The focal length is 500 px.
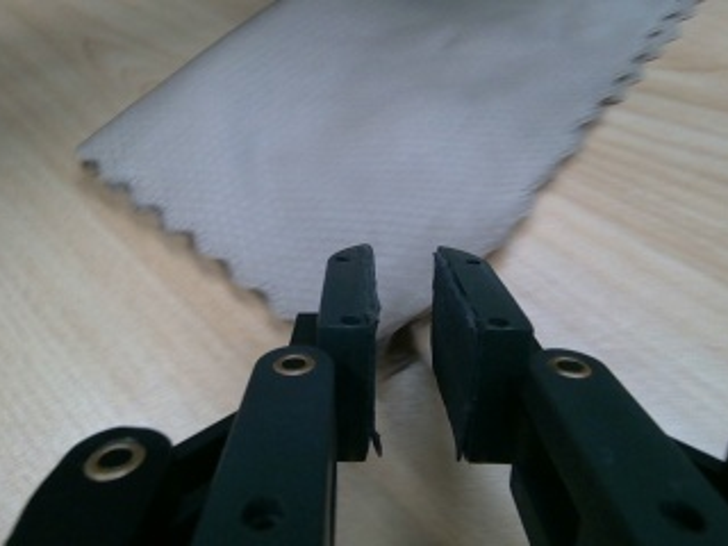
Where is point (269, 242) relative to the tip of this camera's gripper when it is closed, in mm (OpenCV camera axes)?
(-35, -15, 25)

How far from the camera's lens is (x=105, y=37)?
200mm

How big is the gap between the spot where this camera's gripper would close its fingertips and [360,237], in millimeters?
30

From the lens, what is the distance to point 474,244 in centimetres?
13.1

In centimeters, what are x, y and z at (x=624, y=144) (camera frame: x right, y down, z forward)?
(7.7, -3.8, 14.6)

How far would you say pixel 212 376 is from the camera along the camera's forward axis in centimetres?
11.8

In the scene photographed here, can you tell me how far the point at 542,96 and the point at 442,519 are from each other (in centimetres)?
12.9

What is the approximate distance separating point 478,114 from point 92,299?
0.413 ft

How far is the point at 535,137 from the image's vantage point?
0.491 ft

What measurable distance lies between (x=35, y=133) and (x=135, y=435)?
0.157 m

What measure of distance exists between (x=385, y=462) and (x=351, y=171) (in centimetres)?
8.4

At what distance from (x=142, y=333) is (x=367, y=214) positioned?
6.7 cm

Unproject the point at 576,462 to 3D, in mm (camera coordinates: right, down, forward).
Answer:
(23, 21, 54)

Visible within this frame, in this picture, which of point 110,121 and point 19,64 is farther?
point 19,64

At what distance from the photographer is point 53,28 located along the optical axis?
0.678 feet

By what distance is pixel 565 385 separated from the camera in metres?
0.064

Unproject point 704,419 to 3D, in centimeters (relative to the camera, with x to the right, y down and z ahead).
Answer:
(7.2, 3.1, 10.4)

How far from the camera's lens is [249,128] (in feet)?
0.533

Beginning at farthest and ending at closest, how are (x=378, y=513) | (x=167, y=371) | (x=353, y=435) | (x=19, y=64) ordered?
(x=19, y=64) > (x=167, y=371) > (x=378, y=513) > (x=353, y=435)

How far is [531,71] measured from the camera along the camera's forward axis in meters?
0.166

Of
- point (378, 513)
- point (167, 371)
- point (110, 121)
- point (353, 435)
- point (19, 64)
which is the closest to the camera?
point (353, 435)

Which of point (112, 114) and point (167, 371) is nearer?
point (167, 371)

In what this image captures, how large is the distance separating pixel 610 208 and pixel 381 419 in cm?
8.5

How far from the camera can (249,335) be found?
0.404ft

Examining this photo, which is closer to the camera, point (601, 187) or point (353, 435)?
point (353, 435)

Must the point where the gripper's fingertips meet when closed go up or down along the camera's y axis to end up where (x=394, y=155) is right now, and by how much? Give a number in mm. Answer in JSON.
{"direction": "up", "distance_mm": 42}

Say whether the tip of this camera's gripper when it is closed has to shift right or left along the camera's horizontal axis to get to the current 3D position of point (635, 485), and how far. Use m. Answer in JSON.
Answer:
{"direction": "right", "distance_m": 0.018}
